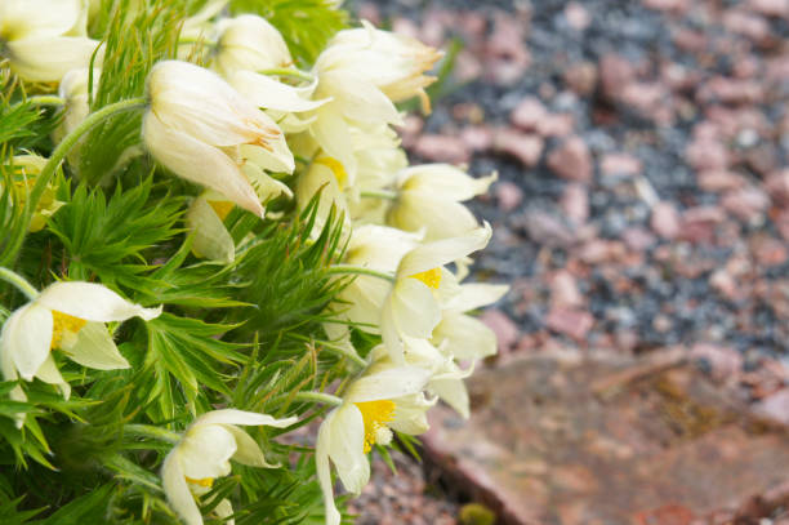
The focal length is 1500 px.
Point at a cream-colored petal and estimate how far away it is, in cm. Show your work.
Position in the image: (92, 302)
Edges: (41, 293), (159, 314)
Apparent size = √((159 - 41)² + (314 - 293)²) = 120 px
True size ≈ 2.8 cm
Depth = focal length · true size / apparent size = 1500 · 2.8 / 120 = 35.0 cm
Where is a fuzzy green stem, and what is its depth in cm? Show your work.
Position in the image: (337, 350)
Edges: (294, 334), (366, 363)
Apparent size = √((366 - 294)² + (363 - 334)²) = 78 px
True size ≈ 2.1 cm
Depth = focal length · true size / apparent size = 1500 · 2.1 / 78 = 40.4 cm
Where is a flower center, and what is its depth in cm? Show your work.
Position in the image: (377, 422)
Edges: (368, 452), (377, 401)
Apparent size = √((377 - 368)² + (452 - 401)²) = 52 px
True size ≈ 1.3 cm
Depth = focal length · true size / apparent size = 1500 · 1.3 / 52 = 37.5 cm
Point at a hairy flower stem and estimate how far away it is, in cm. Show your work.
Position in the image: (359, 271)
Edges: (326, 268), (393, 276)
Apparent size = √((393 - 326)² + (276 - 268)²) = 67 px
True size ≈ 1.8 cm
Depth = focal length · true size / apparent size = 1500 · 1.8 / 67 = 40.3 cm
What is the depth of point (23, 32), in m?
0.414
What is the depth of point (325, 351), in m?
0.419
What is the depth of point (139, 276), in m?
0.386
